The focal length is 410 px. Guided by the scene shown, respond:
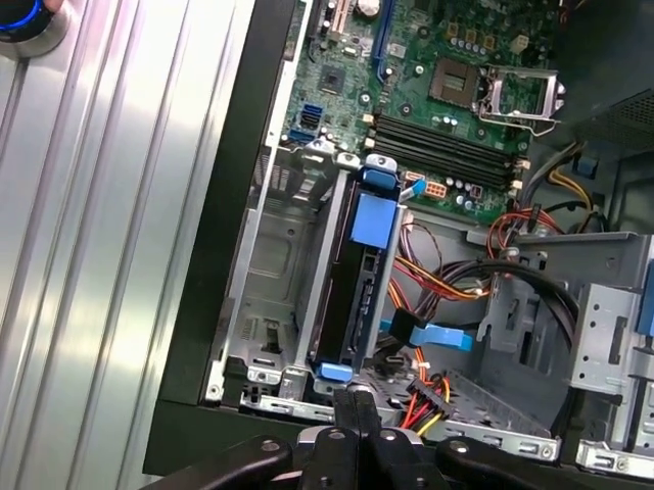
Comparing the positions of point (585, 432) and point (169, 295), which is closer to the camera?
point (585, 432)

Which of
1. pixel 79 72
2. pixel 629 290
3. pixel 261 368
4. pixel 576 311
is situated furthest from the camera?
pixel 79 72

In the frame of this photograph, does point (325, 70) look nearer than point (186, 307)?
No

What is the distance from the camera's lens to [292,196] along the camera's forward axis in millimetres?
352

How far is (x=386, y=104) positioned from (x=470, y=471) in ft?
1.058

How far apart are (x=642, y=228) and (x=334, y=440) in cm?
39.1

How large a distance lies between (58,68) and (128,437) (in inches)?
12.72

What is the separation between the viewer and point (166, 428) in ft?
0.609

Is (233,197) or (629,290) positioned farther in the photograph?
(629,290)

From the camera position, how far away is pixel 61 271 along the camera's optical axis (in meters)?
0.341

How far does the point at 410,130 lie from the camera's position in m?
0.359

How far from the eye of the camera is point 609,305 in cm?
23.0

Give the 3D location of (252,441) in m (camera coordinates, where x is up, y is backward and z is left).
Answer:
(-0.049, -0.103, 0.019)

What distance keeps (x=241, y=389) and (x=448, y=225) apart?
0.260 metres

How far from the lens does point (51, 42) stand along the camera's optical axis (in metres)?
0.336

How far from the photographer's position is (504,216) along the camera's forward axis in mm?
357

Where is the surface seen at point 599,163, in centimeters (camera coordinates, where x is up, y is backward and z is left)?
(8.7, -40.0, -27.3)

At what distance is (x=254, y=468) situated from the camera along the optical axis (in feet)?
0.307

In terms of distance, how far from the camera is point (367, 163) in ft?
0.706

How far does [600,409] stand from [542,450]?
5.6cm

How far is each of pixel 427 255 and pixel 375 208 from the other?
17.8 centimetres

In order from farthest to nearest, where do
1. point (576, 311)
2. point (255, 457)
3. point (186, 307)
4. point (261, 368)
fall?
point (576, 311) → point (261, 368) → point (186, 307) → point (255, 457)

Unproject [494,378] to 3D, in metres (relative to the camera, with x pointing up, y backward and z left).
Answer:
(-0.113, -0.356, -0.148)
